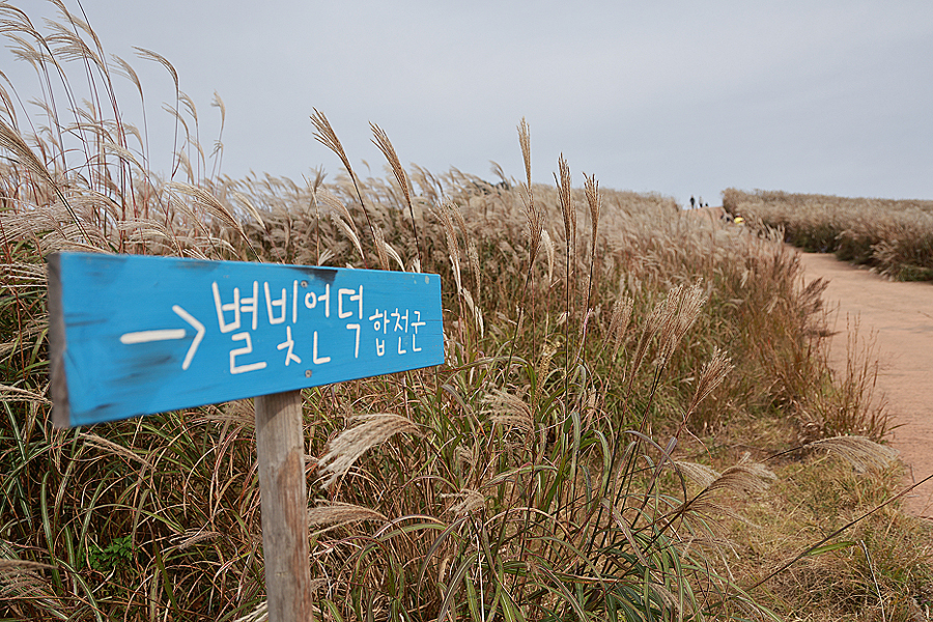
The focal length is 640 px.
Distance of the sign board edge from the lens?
770 mm
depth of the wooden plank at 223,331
950 mm
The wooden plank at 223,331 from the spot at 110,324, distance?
167 mm
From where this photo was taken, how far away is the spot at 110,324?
809 mm
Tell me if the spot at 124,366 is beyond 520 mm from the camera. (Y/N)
Y
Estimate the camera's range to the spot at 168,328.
876 mm
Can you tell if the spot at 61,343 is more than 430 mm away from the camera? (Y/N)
Y
